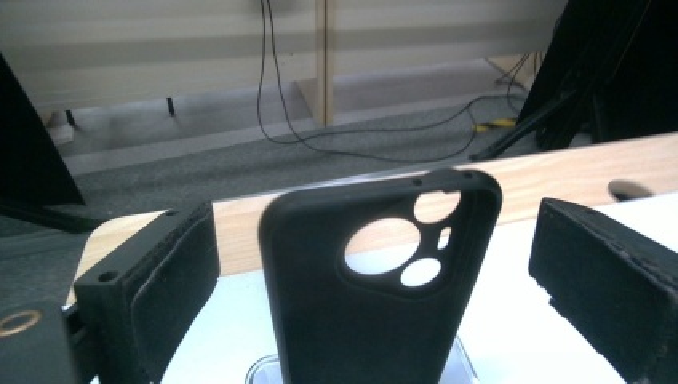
**I'd like the distance from the camera to the black phone case seen at (376, 280).
[A] 0.13 metres
[B] 0.07 metres**
[A]

**I'd like the distance from the camera to the spot at (256, 199).
[A] 0.35 metres
[B] 0.20 metres
[C] 0.07 metres
[D] 0.12 metres**
[A]

**I'd like the distance from the camera to the spot at (35, 60).
[A] 2.63 metres
[B] 1.06 metres
[C] 1.67 metres**
[B]

**I'd like the distance from the camera to the spot at (568, 87).
[A] 1.31 metres
[B] 0.66 metres**
[A]

**I'd like the distance from the camera to the spot at (491, 130).
[A] 1.66 metres
[B] 2.77 metres
[C] 1.00 metres
[D] 0.60 metres**
[A]

**I'd like the distance from the camera to the spot at (534, 106).
[A] 6.06 metres
[B] 0.64 metres
[C] 1.36 metres
[D] 2.87 metres**
[C]

**Which one is more in the foreground, the spot at (357, 85) or the spot at (539, 28)?
[A] the spot at (357, 85)
[B] the spot at (539, 28)**
[B]

